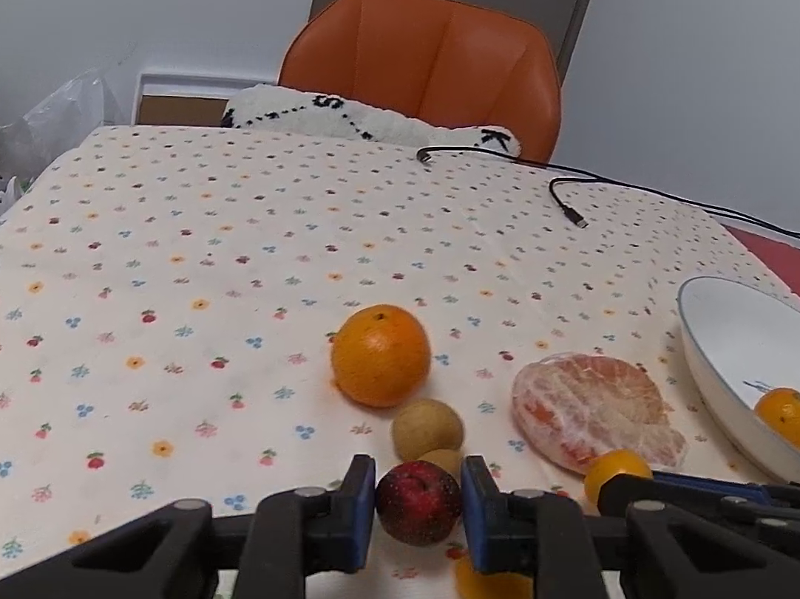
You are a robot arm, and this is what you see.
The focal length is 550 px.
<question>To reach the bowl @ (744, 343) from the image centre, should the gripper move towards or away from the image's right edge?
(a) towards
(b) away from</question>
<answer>a</answer>
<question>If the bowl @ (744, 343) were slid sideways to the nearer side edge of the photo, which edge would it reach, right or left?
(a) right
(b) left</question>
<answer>a</answer>
